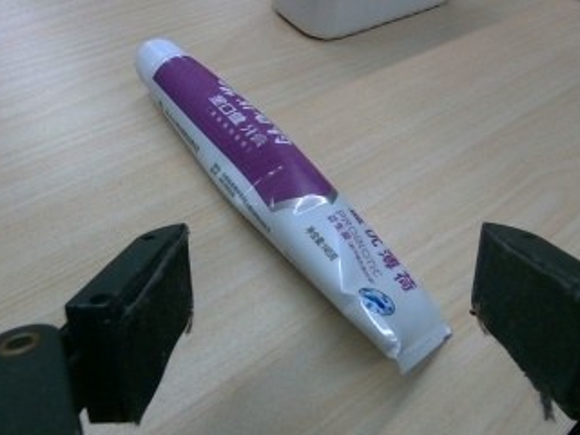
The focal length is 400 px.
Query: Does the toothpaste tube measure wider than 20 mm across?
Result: yes
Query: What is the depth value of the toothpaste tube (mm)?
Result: ~156 mm
